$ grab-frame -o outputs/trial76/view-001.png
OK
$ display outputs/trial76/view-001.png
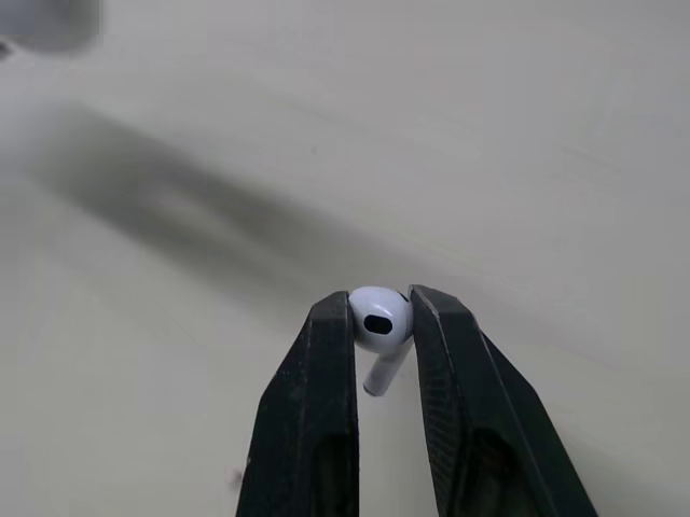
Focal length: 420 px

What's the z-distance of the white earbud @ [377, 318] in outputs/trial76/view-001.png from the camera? 92 millimetres from the camera.
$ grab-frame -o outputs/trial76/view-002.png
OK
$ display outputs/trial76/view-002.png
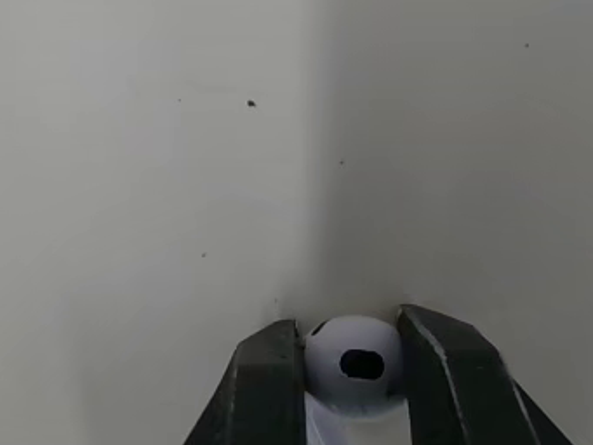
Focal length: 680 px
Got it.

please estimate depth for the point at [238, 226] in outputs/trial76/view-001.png Its depth is about 215 millimetres.
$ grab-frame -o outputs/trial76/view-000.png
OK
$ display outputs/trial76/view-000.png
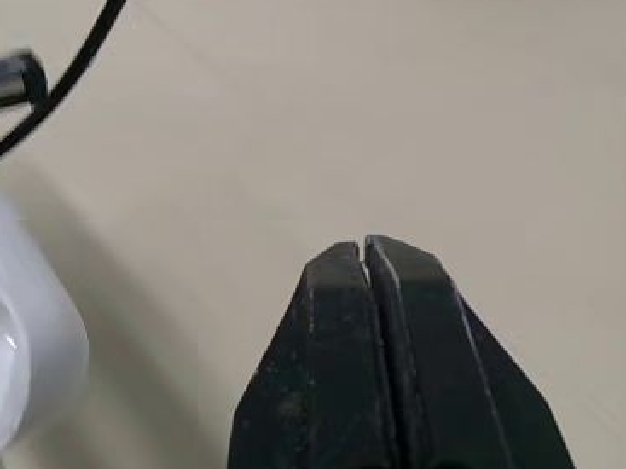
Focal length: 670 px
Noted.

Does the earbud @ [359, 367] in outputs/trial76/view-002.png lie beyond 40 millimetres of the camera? yes
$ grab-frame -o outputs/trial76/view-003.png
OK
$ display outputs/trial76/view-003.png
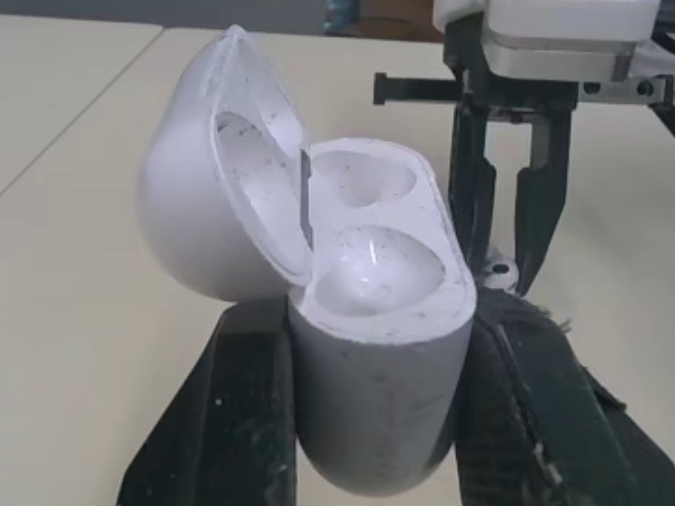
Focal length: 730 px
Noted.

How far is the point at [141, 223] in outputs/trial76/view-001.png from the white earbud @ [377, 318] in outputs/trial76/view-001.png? Approximately 176 millimetres.
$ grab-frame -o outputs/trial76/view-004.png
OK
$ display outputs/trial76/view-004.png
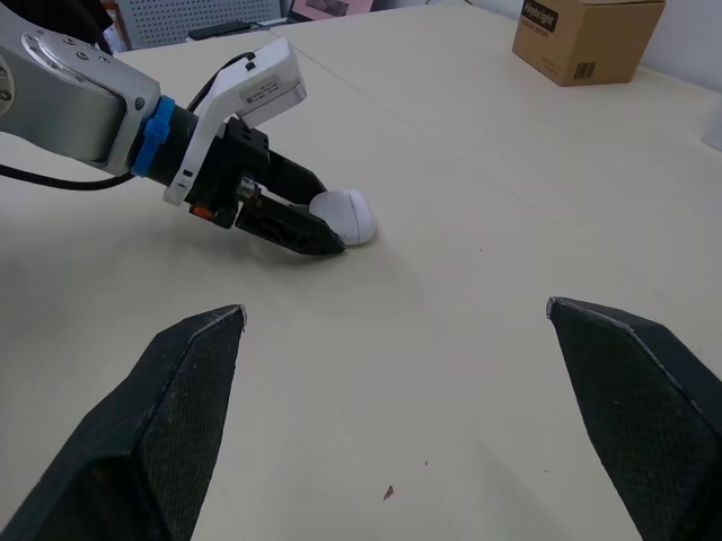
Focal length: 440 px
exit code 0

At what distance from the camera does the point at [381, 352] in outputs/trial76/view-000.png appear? Maybe 69 millimetres.
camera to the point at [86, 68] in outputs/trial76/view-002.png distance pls It's roughly 89 millimetres from the lens.
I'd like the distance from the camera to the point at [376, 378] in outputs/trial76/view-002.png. 90 millimetres or so.
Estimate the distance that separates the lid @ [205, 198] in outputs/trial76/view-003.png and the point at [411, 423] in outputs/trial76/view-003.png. I get 33 millimetres.
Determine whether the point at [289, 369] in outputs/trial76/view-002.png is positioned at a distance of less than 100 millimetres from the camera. yes
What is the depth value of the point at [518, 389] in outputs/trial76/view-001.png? It's roughly 67 millimetres from the lens.
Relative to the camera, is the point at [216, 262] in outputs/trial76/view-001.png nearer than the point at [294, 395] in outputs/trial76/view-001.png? no
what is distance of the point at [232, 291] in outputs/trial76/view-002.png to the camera Maybe 100 millimetres.
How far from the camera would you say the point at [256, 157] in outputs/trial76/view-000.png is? It's roughly 365 millimetres from the lens.
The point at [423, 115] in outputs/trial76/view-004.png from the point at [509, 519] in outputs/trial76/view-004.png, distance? 405 millimetres
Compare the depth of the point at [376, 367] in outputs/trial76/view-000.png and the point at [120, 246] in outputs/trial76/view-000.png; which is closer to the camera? The point at [376, 367] in outputs/trial76/view-000.png sits closer.
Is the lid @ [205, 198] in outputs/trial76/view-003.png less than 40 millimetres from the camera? no
